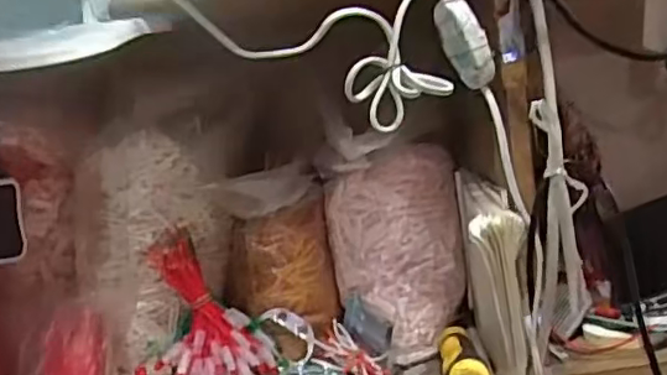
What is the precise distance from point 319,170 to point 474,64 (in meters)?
0.19

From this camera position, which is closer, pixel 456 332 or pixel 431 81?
pixel 431 81

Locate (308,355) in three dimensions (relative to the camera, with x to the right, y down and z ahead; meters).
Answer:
(-0.019, 0.133, 0.538)

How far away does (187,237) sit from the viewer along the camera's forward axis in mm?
524

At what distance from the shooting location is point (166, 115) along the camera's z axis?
20.83 inches

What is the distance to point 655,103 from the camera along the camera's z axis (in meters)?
0.68

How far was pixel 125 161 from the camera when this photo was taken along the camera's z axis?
0.52 meters

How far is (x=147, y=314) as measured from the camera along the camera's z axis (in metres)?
0.53

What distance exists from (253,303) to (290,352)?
0.05 meters

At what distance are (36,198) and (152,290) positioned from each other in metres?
0.12

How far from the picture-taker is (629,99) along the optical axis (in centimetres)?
67.6

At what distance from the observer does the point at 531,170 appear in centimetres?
45.3

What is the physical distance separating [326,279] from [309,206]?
0.06 metres

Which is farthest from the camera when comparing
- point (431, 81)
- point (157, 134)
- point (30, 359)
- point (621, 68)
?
point (621, 68)

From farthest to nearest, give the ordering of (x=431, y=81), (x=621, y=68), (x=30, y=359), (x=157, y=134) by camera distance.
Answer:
(x=621, y=68) > (x=157, y=134) > (x=30, y=359) > (x=431, y=81)

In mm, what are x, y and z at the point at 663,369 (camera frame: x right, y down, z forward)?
(239, 131, 481)

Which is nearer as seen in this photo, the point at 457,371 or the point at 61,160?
the point at 457,371

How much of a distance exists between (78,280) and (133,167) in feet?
0.35

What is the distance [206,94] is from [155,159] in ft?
0.20

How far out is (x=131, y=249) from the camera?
0.53 m

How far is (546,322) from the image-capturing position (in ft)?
1.45

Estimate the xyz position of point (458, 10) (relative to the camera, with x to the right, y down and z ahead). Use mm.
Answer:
(75, -106, 414)

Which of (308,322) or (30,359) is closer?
(30,359)
